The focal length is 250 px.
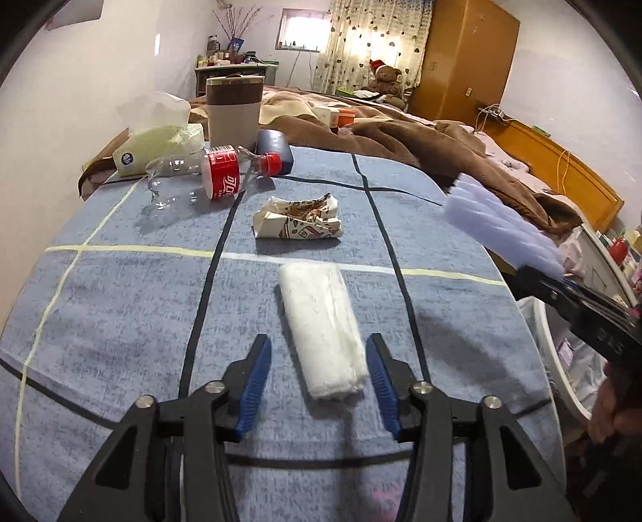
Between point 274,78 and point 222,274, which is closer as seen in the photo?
point 222,274

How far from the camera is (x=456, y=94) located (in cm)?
132.6

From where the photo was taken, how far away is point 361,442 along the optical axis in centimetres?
11.9

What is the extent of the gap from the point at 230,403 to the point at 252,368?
0.020m

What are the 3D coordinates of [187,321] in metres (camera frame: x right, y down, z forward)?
(-0.090, 0.031, 0.153)

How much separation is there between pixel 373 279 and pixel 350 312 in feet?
0.190

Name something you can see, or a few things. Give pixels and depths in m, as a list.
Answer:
- tissue box [161,146]: 0.261 m
- blue cloth [120,301]: 0.149 m

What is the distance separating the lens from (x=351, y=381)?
5.12 inches

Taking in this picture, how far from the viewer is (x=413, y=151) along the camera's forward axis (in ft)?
2.032

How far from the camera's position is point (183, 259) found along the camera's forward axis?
0.621 ft

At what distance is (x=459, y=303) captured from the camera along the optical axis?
0.205 m

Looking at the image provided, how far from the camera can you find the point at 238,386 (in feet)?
0.258

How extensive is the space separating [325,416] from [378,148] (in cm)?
66.0

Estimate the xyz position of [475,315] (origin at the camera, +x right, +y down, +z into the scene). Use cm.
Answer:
(15.0, 3.6, 19.8)

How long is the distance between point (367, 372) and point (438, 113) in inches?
85.49

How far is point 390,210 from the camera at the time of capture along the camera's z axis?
29.2cm
